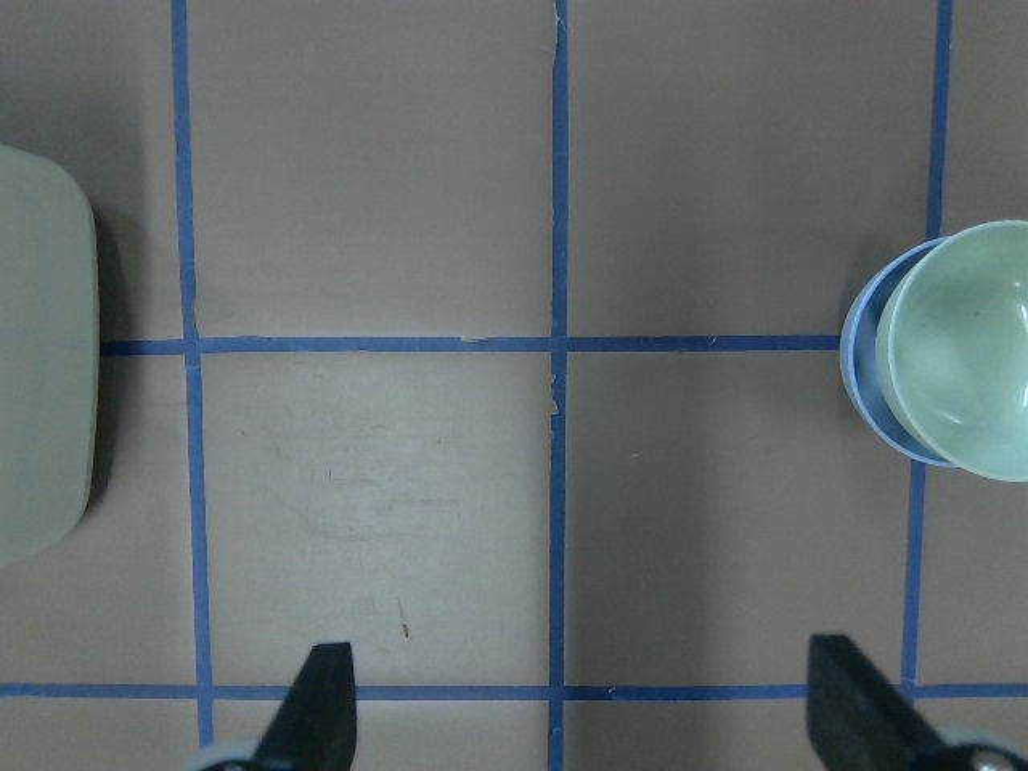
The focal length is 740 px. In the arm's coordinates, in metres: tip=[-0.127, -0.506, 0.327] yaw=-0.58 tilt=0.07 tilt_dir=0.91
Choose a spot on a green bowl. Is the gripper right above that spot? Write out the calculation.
Green bowl: pixel (951, 344)
Spot straight below the gripper: (538, 451)
Offset right in the picture ~ 0.266 m
Offset up in the picture ~ 0.065 m
Picture right, in the arm's axes = (cos(yaw), sin(yaw)) = (cos(-0.58), sin(-0.58)) = (0.836, -0.548)
Picture up, in the arm's axes = (-sin(yaw), cos(yaw)) = (0.548, 0.836)
Move = offset right * picture right + offset up * picture up = 0.266 * (0.836, -0.548) + 0.065 * (0.548, 0.836) = (0.258, -0.091) m
Goal = tip + move = (-0.127, -0.506) + (0.258, -0.091) = (0.131, -0.597) m
Length of the move = sqrt(0.258**2 + (-0.091)**2) = 0.274 m
Lined up (within 0.02 m)? 0.274 >= 0.02, so no
